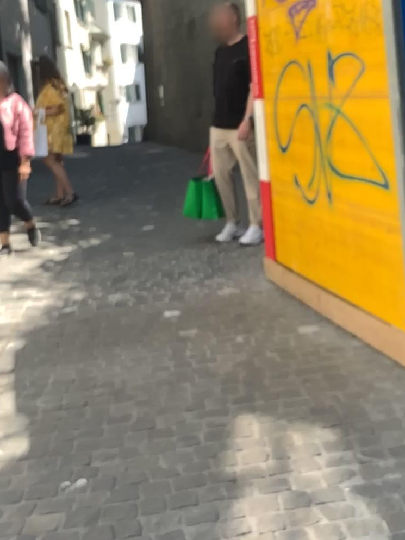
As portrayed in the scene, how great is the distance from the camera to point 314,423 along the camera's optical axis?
10.7 feet

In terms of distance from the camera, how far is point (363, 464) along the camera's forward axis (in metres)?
2.88

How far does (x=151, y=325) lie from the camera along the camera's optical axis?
471 centimetres

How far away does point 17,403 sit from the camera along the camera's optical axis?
12.6 ft

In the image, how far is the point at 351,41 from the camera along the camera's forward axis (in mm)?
3775

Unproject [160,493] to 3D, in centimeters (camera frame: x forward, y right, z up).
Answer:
(287, -13, -71)

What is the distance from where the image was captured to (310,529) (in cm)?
253

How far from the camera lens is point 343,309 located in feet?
14.2

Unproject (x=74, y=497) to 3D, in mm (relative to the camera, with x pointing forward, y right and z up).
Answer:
(2900, -412, -728)

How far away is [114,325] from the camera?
4.80m

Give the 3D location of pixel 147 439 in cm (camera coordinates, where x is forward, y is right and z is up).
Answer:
(328, -20, -62)

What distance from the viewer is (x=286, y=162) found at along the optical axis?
486 centimetres
